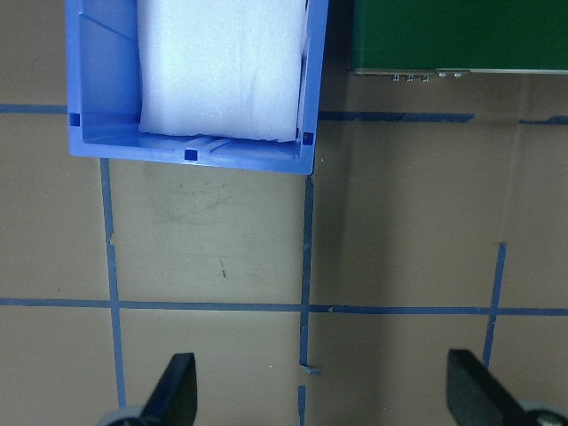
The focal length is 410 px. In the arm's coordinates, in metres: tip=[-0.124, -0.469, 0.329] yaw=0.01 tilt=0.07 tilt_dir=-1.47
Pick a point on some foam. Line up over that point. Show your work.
Foam: at (222, 59)
Spot straight below the gripper: (296, 210)
Error right in the image ≈ -0.072 m
Error up in the image ≈ 0.166 m
Image right, in the arm's axes = (cos(yaw), sin(yaw)) = (cos(0.01), sin(0.01)) = (1.000, 0.010)
Image up, in the arm's axes = (-sin(yaw), cos(yaw)) = (-0.010, 1.000)
Move = error right · image right + error up · image up = -0.072 · (1.000, 0.010) + 0.166 · (-0.010, 1.000) = (-0.074, 0.165) m
Target = tip + move = (-0.124, -0.469) + (-0.074, 0.165) = (-0.198, -0.304) m
Distance to move = √((-0.074)² + 0.165²) = 0.181 m
Lined up already (within 0.02 m)? 0.181 ≥ 0.02, so no
